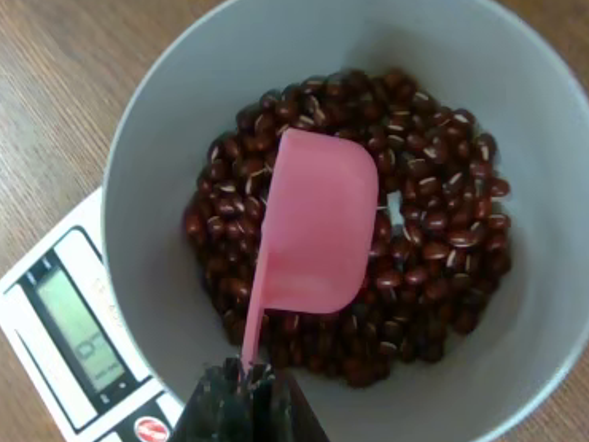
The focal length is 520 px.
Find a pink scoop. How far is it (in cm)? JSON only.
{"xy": [323, 185], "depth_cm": 11.5}
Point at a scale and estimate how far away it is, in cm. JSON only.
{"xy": [115, 412], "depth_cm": 20.3}
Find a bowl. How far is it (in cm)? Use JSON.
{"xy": [370, 18], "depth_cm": 13.8}
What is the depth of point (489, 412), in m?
0.114
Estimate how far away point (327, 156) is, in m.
0.117
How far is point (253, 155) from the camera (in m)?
0.161
